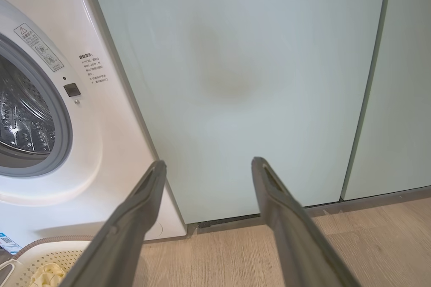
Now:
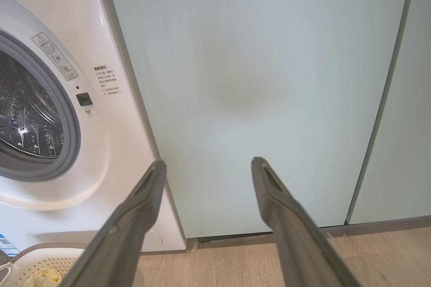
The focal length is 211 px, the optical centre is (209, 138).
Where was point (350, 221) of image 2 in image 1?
[345, 197]
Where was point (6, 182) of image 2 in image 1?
[2, 180]
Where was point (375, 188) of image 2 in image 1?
[367, 163]
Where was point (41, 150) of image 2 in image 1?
[35, 147]
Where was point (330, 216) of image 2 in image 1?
[325, 194]
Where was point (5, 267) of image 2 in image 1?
[9, 264]
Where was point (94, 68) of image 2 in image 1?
[79, 57]
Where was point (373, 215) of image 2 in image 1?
[367, 190]
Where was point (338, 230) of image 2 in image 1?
[334, 207]
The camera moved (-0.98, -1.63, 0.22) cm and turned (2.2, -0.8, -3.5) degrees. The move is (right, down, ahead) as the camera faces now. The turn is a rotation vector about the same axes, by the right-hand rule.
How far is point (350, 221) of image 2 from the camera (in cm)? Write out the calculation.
In image 1: (345, 197)
Lens distortion: small
Corrected for the turn = (345, 197) rotated by (-2.2, 0.8, 3.5) degrees = (347, 215)
Parallax in y = 215 − 221 = -6 px, too small to triangulate
Depth by eye ≈ 52.7 cm
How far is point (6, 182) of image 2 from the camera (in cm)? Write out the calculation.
In image 1: (2, 180)
Lens distortion: too large to triangulate
Depth by eye ≈ 49.1 cm
